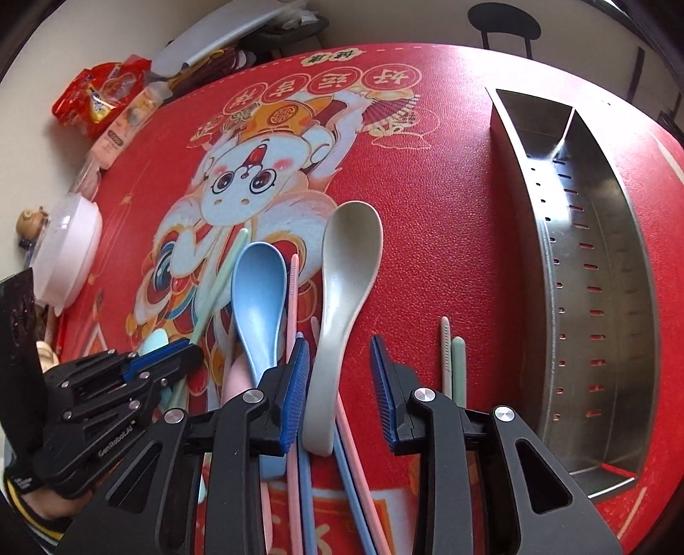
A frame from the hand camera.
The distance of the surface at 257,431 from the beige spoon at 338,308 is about 80 mm.
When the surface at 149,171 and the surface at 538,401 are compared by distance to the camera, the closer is the surface at 538,401.
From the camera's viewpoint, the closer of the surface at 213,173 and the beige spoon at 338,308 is the beige spoon at 338,308.
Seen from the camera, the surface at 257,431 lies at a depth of 65 mm.
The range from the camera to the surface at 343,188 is 187 mm.
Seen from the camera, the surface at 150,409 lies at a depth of 105 mm.
